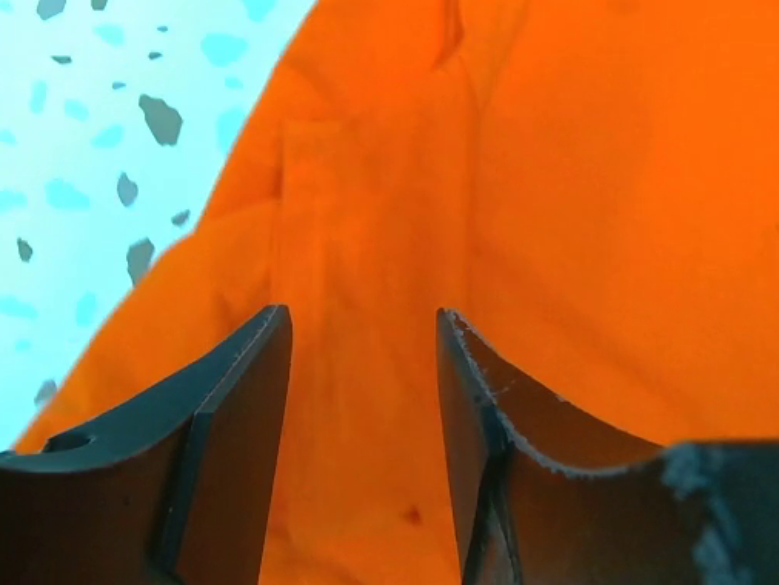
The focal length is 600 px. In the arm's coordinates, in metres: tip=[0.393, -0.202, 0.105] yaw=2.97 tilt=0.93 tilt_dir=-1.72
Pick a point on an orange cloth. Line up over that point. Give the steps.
Orange cloth: at (567, 108)
Going straight down, the gripper lands at: (376, 301)
Gap right in the picture ≈ 0.079 m
Gap up in the picture ≈ 0.079 m
Picture right, in the arm's axes = (cos(yaw), sin(yaw)) = (cos(2.97), sin(2.97)) = (-0.985, 0.171)
Picture up, in the arm's axes = (-sin(yaw), cos(yaw)) = (-0.171, -0.985)
Move = gap right × picture right + gap up × picture up = 0.079 × (-0.985, 0.171) + 0.079 × (-0.171, -0.985) = (-0.091, -0.064) m
New position = tip + move = (0.393, -0.202) + (-0.091, -0.064) = (0.302, -0.266) m
Length of the move = √((-0.091)² + (-0.064)²) = 0.111 m
Lined up before moving (within 0.02 m)? 0.111 ≥ 0.02, so no
